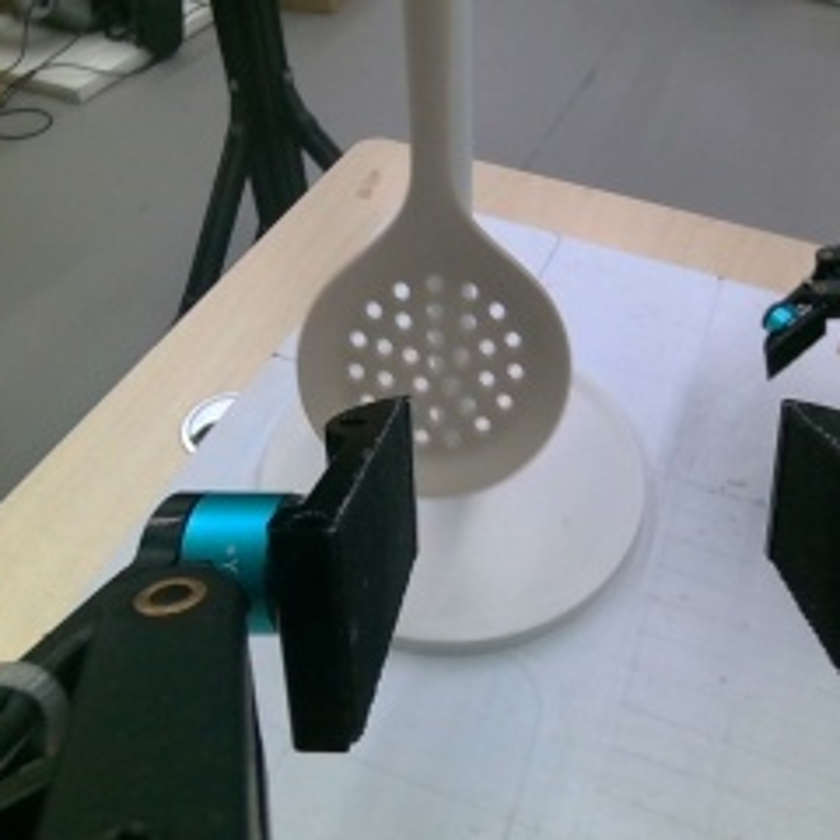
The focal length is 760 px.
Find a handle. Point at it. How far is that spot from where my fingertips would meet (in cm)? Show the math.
Where the fingertips would meet: pixel (586, 470), depth ≈ 11.4 cm
Handle: pixel (442, 176), depth ≈ 26.8 cm
Ahead = object depth − fingertip depth = 26.8 − 11.4 = 15.4 cm
Right of the fingertips ≈ -3.7 cm
Down from the fingertips ≈ -9.3 cm
Distance = √(ahead² + right² + down²) = √(15.4² + (-3.7)² + (-9.3)²) = 18.4 cm
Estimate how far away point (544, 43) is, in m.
2.225
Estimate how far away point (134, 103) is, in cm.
185.5
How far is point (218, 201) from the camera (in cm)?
130.6
